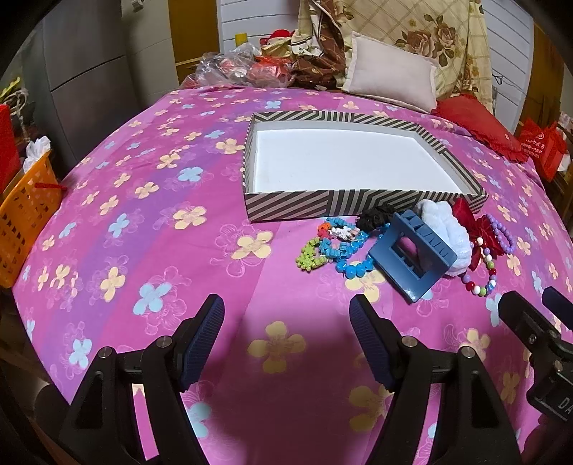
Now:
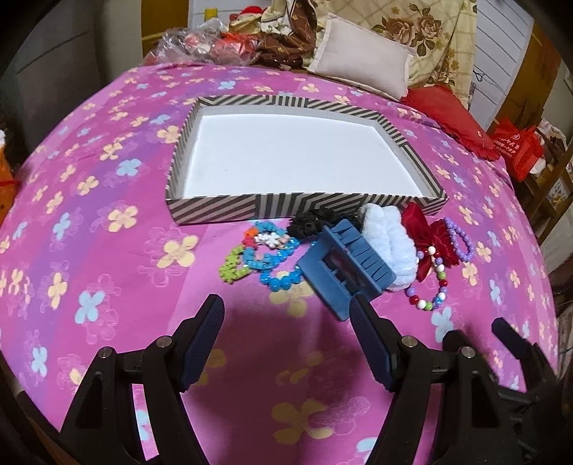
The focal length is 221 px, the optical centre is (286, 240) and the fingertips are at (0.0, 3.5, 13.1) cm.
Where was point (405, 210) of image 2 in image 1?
[454, 205]
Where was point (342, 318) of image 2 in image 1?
[414, 301]
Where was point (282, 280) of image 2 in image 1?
[357, 267]
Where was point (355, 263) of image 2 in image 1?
[424, 242]
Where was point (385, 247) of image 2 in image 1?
[443, 233]
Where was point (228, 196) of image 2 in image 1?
[304, 191]
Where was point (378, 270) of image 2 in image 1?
[443, 249]
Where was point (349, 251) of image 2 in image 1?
[418, 232]
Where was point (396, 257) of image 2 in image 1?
[454, 242]
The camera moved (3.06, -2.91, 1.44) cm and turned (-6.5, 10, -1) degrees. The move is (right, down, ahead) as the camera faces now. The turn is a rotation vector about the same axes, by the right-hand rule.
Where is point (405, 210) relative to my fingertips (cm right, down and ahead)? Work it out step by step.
In image 1: (454, 205)
Lens distortion: too large to triangulate
Estimated depth ≈ 20.3 cm
Right of the camera ≈ 12.3 cm
Down from the camera ≈ -3.1 cm
From the fingertips = (right, down, depth) − fingertips = (12.3, -3.1, 20.3) − (0.0, 3.5, 13.1) = (12.3, -6.6, 7.2) cm
Between the fingers? no
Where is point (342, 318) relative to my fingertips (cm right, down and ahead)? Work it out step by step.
In image 1: (414, 301)
Lens distortion: large, but it mostly cancels out here
Corrected for the turn = (414, 301) rotated by (6.5, -10, 1) degrees = (364, 273)
Shift in y = 273 − 318 = -45 px
Pixels from centre = 273 − 240 = 33 px
Depth = (focal length × move down − pixels from centre × move ahead) / shift = (221 × (-2.91) − 33 × 1.44) / (-45) = (-643.11 − 47.52) / (-45) = -690.63 / (-45) = 15.3 cm
Right of the camera ≈ 4.1 cm
Down from the camera ≈ 5.9 cm
From the fingertips = (right, down, depth) − fingertips = (4.1, 5.9, 15.3) − (0.0, 3.5, 13.1) = (4.1, 2.4, 2.2) cm
Between the fingers? no
